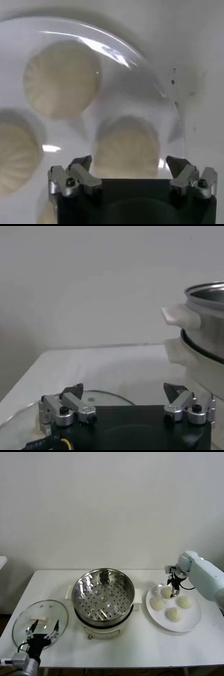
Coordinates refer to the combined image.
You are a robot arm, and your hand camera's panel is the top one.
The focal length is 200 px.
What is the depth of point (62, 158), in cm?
24.4
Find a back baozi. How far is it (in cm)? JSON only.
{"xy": [126, 149], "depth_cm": 25.3}
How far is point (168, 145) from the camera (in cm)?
26.5
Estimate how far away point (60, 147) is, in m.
0.24
